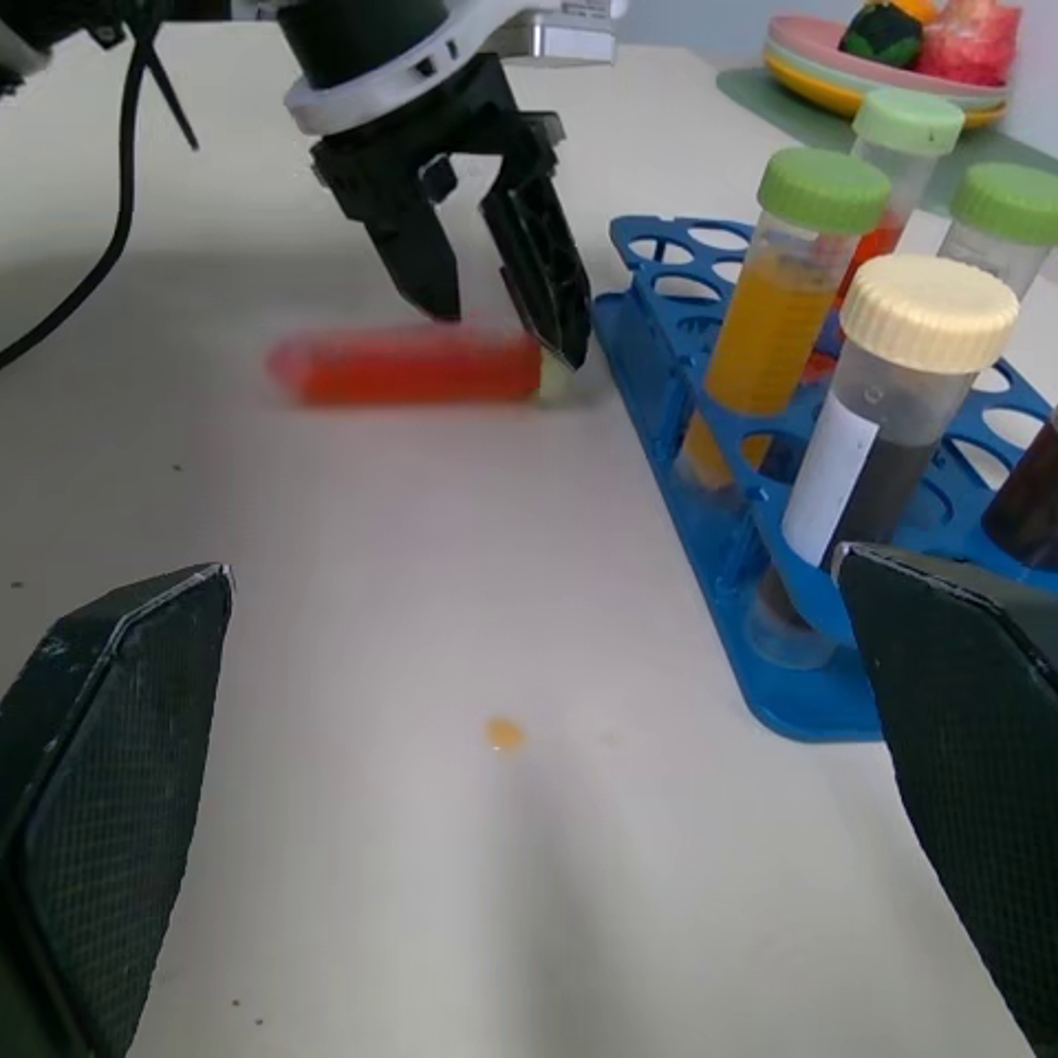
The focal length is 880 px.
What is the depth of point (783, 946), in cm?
19.5
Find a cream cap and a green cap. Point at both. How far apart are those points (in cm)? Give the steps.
Cream cap: at (926, 314), depth ≈ 17.7 cm
Green cap: at (1015, 203), depth ≈ 24.0 cm
Gap in the image plane ≈ 7.4 cm
Depth gap = 24.0 - 17.7 = 6.3 cm
Straight-line distance = √(gap in the image plane² + depth gap²) = √(7.4² + 6.3²) = 9.7 cm
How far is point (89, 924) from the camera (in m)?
0.063
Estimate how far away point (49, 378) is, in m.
0.322
